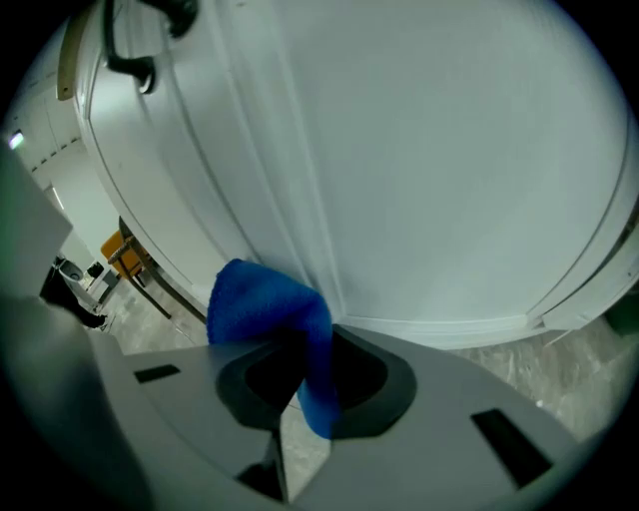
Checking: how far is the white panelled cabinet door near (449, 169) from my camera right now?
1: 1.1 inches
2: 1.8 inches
2
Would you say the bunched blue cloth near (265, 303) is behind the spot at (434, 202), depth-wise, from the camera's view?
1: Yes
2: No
1
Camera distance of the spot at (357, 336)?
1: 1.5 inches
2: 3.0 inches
2
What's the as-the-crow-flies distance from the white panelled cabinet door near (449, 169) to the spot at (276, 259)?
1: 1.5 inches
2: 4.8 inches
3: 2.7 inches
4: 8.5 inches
2
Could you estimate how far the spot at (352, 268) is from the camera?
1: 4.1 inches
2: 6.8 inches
1
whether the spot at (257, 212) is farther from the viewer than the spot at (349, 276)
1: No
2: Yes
1
